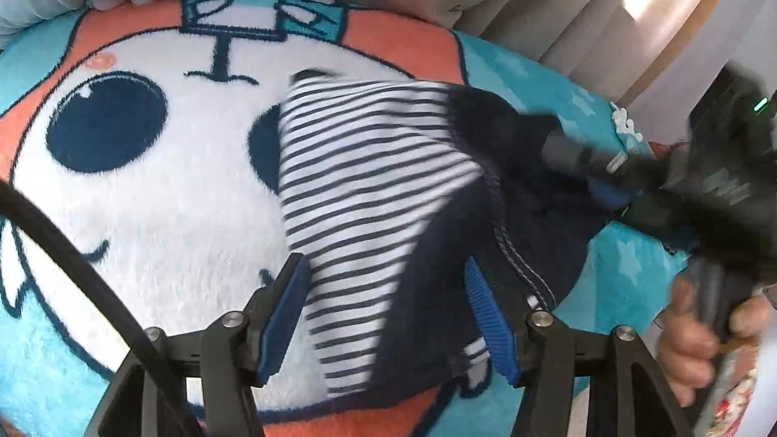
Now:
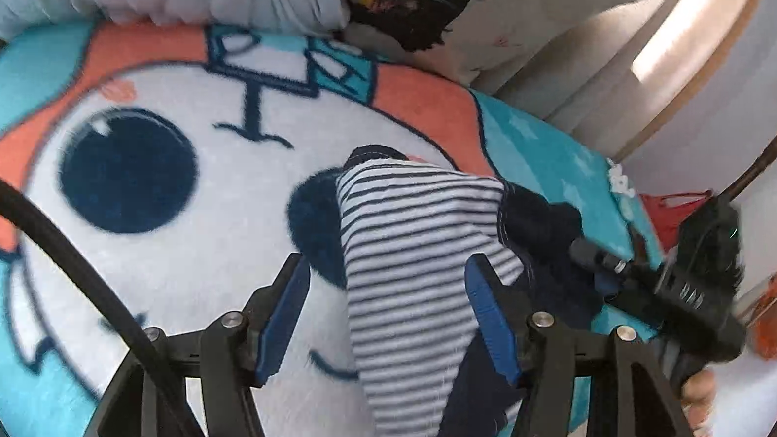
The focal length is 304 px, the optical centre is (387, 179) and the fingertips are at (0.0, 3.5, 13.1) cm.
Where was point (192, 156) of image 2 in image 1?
[163, 101]
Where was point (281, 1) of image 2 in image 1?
out of view
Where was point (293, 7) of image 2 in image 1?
out of view
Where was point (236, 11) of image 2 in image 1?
out of view
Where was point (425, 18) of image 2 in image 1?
out of view
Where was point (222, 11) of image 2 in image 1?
out of view
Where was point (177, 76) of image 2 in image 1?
[153, 41]
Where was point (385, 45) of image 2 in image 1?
out of view
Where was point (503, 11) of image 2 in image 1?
out of view
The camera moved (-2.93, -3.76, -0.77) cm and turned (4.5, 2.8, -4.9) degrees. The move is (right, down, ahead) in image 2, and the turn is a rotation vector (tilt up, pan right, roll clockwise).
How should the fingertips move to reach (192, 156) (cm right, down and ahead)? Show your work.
Same point in image 1: (163, 101)
Lens distortion: too large to triangulate
Depth ≈ 15.8 cm
Right of the camera ≈ -11.9 cm
Down from the camera ≈ -1.4 cm
From the fingertips = (right, down, depth) − fingertips = (-11.9, -1.4, 15.8) − (0.0, 3.5, 13.1) = (-11.9, -4.9, 2.7) cm
Between the fingers? no
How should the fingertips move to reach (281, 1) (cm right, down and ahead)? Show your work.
Same point in image 1: out of view, so can't triangulate
Depth ≈ 22.6 cm
Right of the camera ≈ -9.5 cm
Down from the camera ≈ -15.9 cm
From the fingertips = (right, down, depth) − fingertips = (-9.5, -15.9, 22.6) − (0.0, 3.5, 13.1) = (-9.5, -19.4, 9.5) cm
Between the fingers? no
